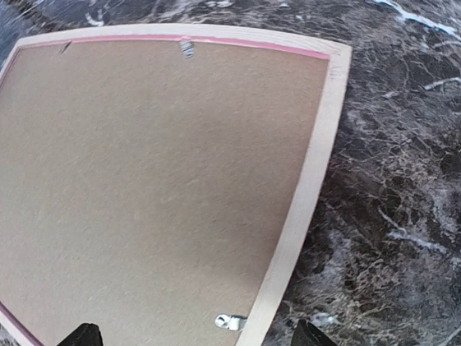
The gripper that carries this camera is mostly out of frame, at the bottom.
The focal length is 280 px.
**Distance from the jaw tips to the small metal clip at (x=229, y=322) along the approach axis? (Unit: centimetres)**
approx. 5.5 cm

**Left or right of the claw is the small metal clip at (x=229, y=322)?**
right

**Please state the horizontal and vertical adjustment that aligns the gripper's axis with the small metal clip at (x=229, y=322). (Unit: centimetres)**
right: 2.1 cm, then down: 5.7 cm

